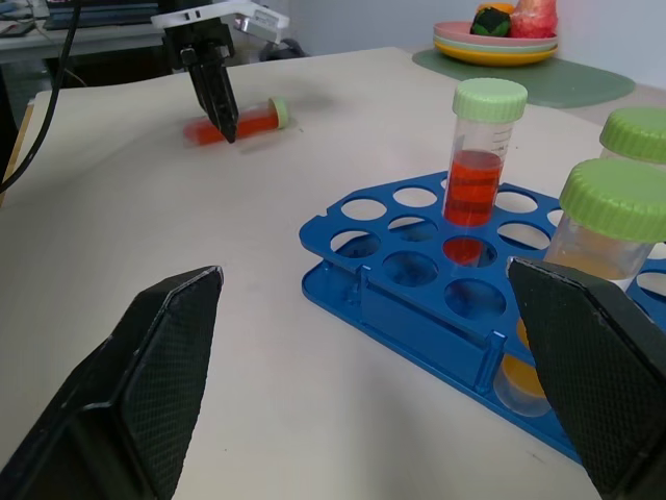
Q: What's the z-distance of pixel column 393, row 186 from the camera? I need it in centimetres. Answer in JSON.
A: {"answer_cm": 27.7}
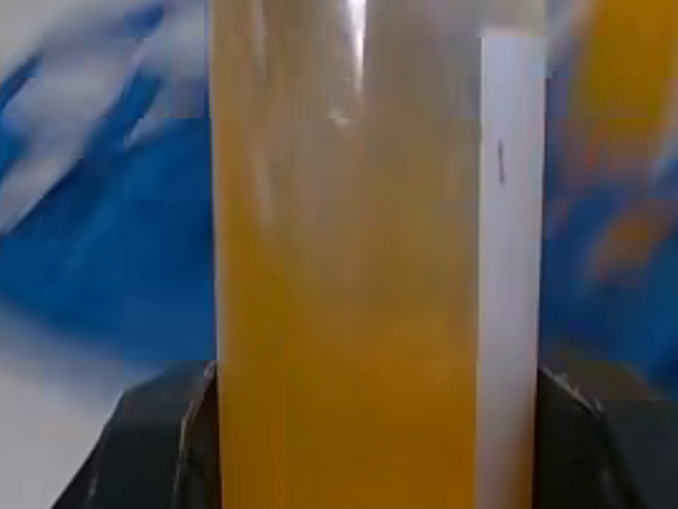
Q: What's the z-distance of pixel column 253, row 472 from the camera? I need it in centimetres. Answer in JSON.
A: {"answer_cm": 8.3}
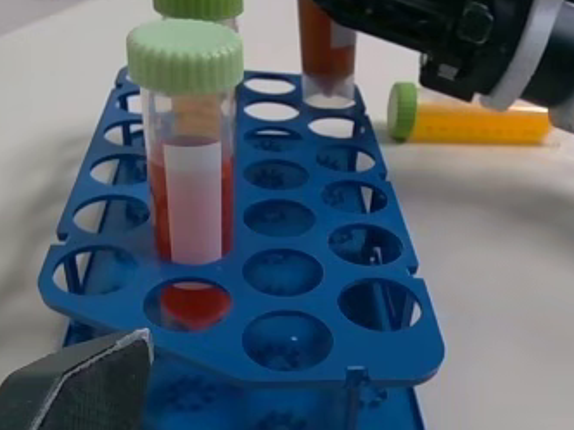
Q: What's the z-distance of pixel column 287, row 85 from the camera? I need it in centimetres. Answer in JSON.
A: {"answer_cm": 41.8}
